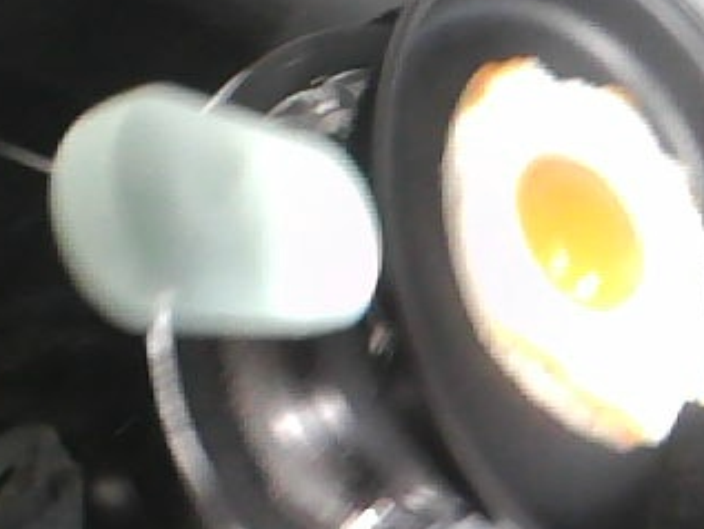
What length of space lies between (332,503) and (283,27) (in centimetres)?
13.7

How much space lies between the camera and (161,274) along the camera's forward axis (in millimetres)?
139

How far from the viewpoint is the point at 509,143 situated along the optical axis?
26.3cm

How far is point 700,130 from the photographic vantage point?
0.31 m

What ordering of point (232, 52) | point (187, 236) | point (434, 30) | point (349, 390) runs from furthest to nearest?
point (232, 52) > point (349, 390) > point (434, 30) > point (187, 236)

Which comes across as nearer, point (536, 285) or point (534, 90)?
point (536, 285)

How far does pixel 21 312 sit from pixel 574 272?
130 millimetres

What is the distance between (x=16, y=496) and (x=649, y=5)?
0.24 m

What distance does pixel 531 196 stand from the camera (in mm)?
261

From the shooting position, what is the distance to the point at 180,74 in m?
0.29

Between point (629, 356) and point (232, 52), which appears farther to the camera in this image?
point (232, 52)

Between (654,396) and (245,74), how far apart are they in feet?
0.44

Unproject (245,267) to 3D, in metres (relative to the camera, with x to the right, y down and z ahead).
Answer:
(-0.015, 0.000, 0.150)

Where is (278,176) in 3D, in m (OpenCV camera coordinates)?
(-0.011, -0.013, 0.162)

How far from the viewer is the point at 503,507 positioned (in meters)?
0.21

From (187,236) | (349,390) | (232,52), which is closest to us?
(187,236)

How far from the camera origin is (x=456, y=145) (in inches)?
10.05

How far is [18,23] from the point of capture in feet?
0.88

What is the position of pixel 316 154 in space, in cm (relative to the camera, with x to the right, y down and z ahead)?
(-0.6, -1.8, 17.9)

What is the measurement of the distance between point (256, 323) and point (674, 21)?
19.2cm

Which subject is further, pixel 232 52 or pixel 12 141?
pixel 232 52

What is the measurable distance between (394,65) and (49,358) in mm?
103

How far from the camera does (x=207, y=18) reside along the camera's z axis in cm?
30.2
